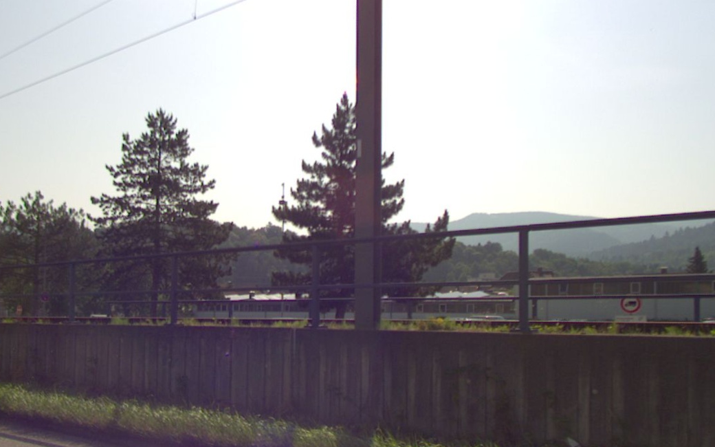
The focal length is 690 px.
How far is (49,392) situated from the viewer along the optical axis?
9.62 m

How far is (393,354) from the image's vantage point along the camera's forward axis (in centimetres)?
719

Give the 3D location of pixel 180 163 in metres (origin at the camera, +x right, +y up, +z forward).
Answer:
(-9.33, 3.16, 35.64)

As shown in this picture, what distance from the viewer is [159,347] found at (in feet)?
29.6

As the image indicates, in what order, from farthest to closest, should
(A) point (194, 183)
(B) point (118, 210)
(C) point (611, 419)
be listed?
(A) point (194, 183) > (B) point (118, 210) > (C) point (611, 419)

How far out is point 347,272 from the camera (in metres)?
27.4

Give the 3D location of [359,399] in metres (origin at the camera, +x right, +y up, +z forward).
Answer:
(0.03, -1.83, 7.36)

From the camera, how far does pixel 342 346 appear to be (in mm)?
7530

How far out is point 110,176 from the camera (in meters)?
35.4

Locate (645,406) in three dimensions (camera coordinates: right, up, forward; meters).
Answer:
(2.34, -1.47, 6.04)

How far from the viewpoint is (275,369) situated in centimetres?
792

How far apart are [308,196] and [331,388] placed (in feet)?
73.2

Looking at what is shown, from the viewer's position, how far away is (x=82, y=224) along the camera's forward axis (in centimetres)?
4166

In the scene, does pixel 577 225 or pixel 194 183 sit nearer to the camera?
pixel 577 225

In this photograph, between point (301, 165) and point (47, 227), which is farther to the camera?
point (47, 227)

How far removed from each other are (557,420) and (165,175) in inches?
1287

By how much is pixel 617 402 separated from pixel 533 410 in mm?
699

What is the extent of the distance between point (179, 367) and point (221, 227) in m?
28.4

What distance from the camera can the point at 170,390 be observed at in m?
8.75

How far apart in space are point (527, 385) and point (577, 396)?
43cm

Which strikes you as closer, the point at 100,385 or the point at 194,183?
the point at 100,385

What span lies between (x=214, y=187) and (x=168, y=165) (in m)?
2.78

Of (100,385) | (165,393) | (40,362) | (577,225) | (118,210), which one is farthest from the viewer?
(118,210)
